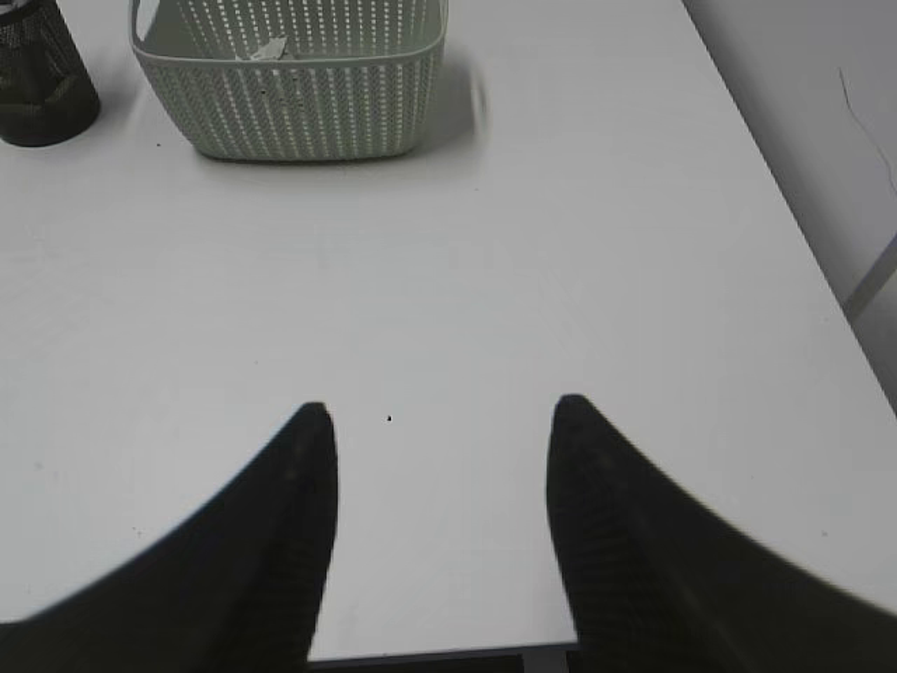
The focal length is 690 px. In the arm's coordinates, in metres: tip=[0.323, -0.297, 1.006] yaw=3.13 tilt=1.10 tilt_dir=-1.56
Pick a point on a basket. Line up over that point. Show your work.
Basket: at (296, 84)
Going straight down, the gripper lands: below the image
Offset right in the image ≈ -0.093 m
Offset up in the image ≈ 0.327 m
Image right, in the arm's axes = (cos(yaw), sin(yaw)) = (cos(3.13), sin(3.13)) = (-1.000, 0.012)
Image up, in the arm's axes = (-sin(yaw), cos(yaw)) = (-0.012, -1.000)
Move = offset right * image right + offset up * image up = -0.093 * (-1.000, 0.012) + 0.327 * (-0.012, -1.000) = (0.089, -0.328) m
New position = tip + move = (0.323, -0.297) + (0.089, -0.328) = (0.412, -0.625) m
Length of the move = sqrt(0.089^2 + (-0.328)^2) = 0.340 m
Lined up to begin with (within 0.02 m)? 0.340 >= 0.02, so no
